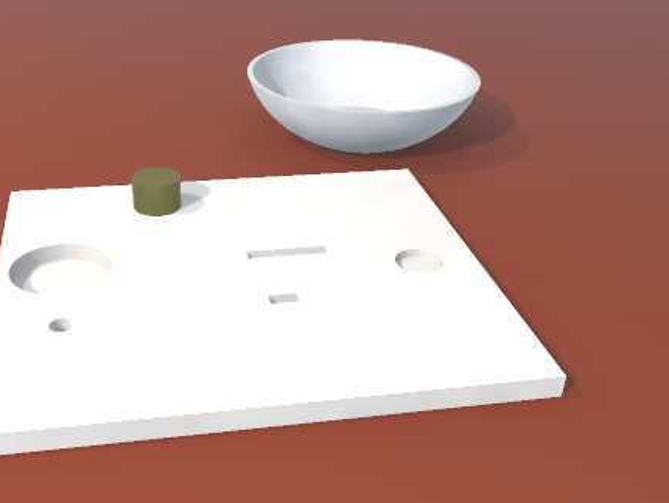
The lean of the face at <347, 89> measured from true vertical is 51°.
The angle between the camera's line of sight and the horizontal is 29°.
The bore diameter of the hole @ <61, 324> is 0.9cm.
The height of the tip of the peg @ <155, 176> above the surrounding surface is 1.5cm.
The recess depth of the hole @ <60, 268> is 0.8cm.
